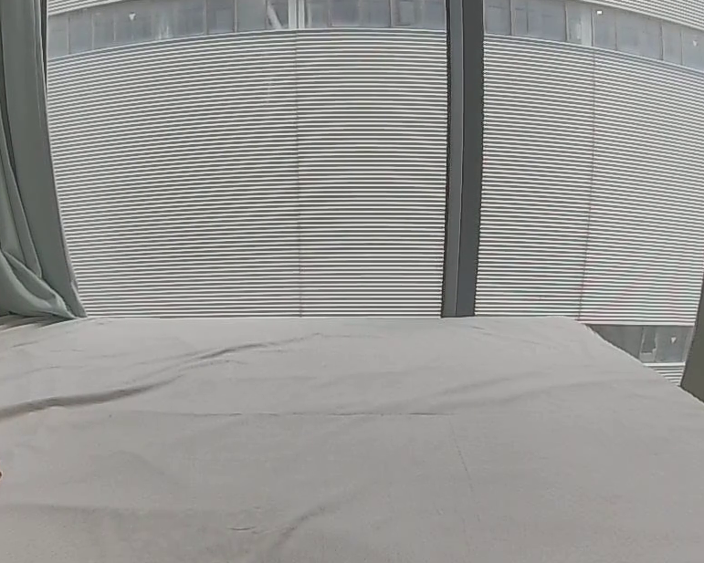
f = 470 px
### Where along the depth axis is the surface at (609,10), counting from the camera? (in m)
Looks like 1.39m.

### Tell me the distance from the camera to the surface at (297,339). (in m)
I'd estimate 1.20m.

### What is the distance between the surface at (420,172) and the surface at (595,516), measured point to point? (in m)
Around 1.22m.

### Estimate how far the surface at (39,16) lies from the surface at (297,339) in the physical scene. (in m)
Around 1.33m.

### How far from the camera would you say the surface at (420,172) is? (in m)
The depth is 1.54m.

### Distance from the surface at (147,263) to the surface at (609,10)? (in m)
Looks like 1.75m.

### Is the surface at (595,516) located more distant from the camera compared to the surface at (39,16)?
No

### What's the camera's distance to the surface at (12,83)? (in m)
That's 1.21m.

